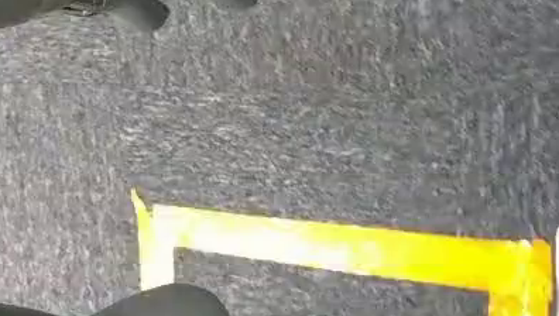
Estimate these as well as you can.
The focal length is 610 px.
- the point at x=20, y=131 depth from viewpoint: 102.8 centimetres.
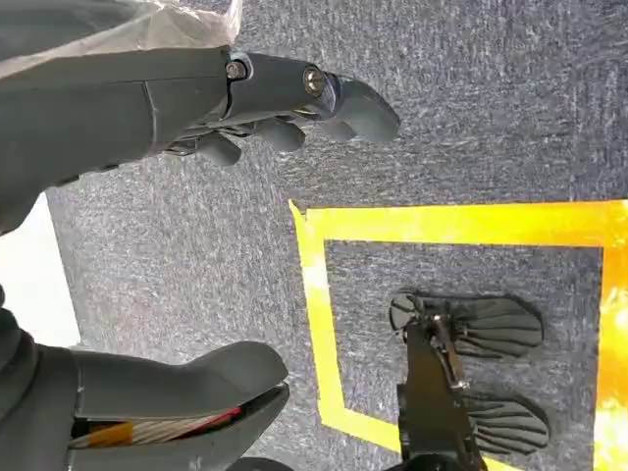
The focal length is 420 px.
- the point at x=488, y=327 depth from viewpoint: 66.9 centimetres.
